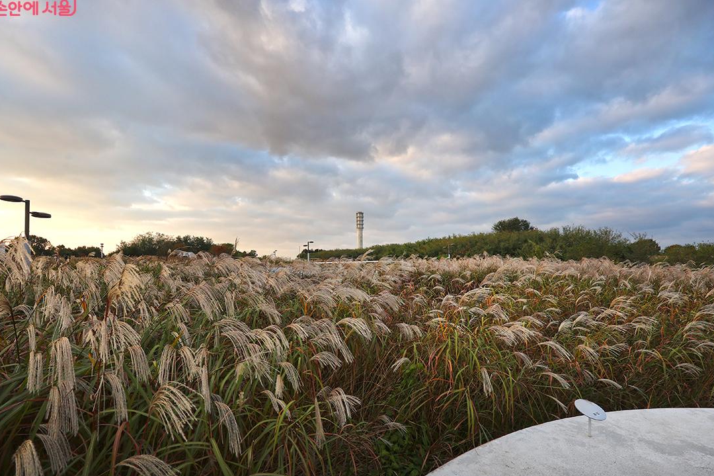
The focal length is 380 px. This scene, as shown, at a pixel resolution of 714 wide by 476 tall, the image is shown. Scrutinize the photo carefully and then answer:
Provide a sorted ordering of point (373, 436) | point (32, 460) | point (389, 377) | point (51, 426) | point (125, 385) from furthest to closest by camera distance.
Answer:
1. point (389, 377)
2. point (373, 436)
3. point (125, 385)
4. point (51, 426)
5. point (32, 460)

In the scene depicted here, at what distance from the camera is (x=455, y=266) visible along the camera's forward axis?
10.2 metres

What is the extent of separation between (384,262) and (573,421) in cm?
639

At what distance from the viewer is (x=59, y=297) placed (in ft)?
8.27

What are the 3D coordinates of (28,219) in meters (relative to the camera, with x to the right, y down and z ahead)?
(-10.80, -0.58, 12.47)

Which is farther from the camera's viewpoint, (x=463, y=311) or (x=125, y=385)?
(x=463, y=311)

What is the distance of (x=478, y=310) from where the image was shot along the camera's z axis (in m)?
4.03

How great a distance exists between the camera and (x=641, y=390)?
3846 mm

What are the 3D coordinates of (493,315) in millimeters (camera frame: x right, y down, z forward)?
(1724, 987, 4750)

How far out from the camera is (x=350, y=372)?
340cm

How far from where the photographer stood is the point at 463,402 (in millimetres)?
3249

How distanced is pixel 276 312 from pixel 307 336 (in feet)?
1.29

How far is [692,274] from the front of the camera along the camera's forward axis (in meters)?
8.12

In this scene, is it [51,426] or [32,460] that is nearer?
[32,460]

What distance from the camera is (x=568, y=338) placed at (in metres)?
4.59

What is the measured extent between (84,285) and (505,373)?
174 inches

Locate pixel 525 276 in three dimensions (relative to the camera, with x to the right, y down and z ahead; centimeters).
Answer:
(348, 79, 776)

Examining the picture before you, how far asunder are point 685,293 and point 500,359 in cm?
552

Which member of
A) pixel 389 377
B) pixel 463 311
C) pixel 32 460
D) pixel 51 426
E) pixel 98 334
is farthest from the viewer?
pixel 463 311

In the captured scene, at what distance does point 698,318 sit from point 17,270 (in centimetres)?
745

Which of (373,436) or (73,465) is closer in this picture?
(73,465)

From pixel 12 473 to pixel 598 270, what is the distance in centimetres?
1051

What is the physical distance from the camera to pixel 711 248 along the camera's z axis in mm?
14341
